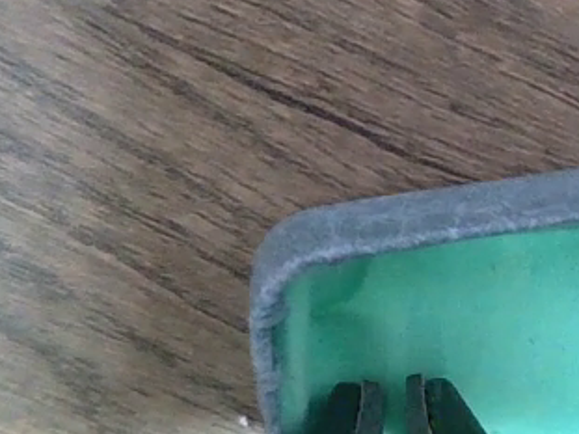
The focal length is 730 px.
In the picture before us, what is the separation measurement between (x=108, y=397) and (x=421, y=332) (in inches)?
1.60

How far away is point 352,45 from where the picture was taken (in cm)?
8.3

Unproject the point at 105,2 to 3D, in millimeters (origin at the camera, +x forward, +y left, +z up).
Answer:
(80, 20, 23)

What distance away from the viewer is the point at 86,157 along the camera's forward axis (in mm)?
86

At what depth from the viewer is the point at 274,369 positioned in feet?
0.312

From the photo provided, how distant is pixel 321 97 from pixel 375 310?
0.094 ft

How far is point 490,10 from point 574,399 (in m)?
0.058

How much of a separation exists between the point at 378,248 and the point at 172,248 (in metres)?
0.025

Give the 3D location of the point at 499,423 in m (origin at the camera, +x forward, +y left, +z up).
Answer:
(0.104, -0.030, -0.030)

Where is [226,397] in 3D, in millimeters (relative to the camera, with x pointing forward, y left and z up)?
(99, 8, -23)

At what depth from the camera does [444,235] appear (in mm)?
91

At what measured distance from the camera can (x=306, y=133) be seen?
0.087 m

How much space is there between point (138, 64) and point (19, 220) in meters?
0.023

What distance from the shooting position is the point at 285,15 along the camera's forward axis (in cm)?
8.1

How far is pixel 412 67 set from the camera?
84 mm

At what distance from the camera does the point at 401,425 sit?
0.099 metres

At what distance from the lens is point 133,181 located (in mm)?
88

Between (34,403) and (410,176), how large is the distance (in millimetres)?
55
